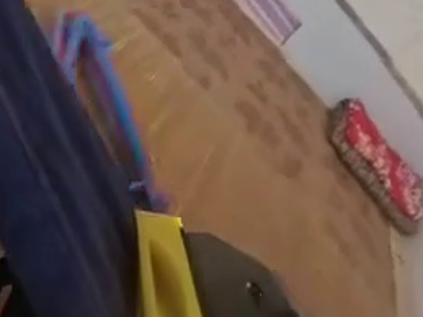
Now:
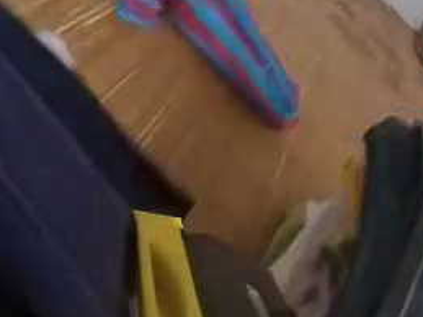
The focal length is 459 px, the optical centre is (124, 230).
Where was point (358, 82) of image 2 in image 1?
[254, 173]
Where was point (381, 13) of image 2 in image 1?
[296, 93]
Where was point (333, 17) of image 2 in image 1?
[239, 102]
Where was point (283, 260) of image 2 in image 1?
out of view
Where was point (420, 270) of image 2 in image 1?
out of view
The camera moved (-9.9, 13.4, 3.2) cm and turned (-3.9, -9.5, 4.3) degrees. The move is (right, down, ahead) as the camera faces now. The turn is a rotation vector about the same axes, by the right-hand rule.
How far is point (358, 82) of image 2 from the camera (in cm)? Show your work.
Same point in image 1: (254, 173)
Lens distortion: too large to triangulate
Depth ≈ 111.9 cm
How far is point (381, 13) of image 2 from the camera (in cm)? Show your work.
Same point in image 1: (296, 93)
Lens distortion: too large to triangulate
Depth ≈ 165.9 cm
